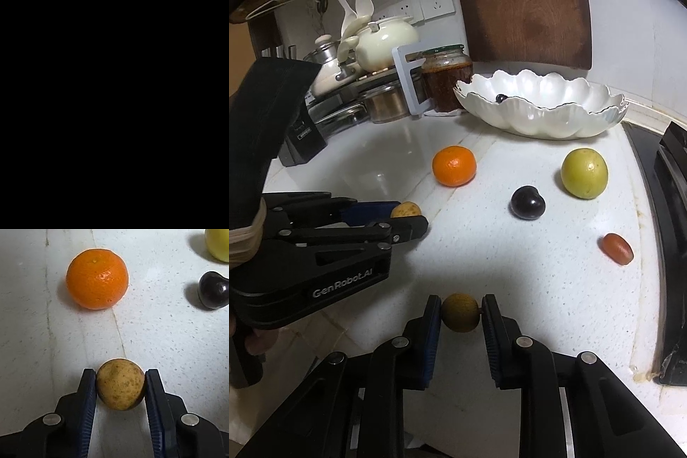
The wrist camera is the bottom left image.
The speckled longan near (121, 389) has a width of 2.4 centimeters.
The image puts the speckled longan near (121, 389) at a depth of 10.5 centimeters.
